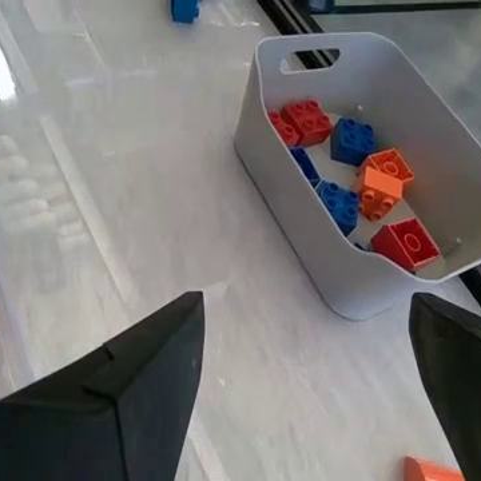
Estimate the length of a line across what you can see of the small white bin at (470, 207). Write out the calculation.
Physical size ≈ 15.4 cm
Opposite edges: (273, 210), (448, 107)
Apparent size = √((448 − 273)² + (210 − 107)²) = 203 px
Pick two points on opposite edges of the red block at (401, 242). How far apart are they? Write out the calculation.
Physical size ≈ 3.4 cm
Opposite edges: (389, 224), (417, 268)
Apparent size = √((417 − 389)² + (268 − 224)²) = 52 px
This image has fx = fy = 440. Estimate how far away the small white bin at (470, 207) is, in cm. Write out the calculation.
Distance from the camera = focal length × physical size / apparent size = 440 × 15.4 / 203 = 33.4 cm
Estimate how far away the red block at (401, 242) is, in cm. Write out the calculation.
Distance from the camera = focal length × physical size / apparent size = 440 × 3.4 / 52 = 28.8 cm
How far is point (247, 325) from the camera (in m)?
0.27
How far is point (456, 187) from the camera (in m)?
0.33
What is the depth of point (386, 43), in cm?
34.4
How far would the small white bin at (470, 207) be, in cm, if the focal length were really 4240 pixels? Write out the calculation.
Distance from the camera = focal length × physical size / apparent size = 4240 × 15.4 / 203 = 321.7 cm
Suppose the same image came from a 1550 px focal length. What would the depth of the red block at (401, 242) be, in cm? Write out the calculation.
Distance from the camera = focal length × physical size / apparent size = 1550 × 3.4 / 52 = 101.3 cm
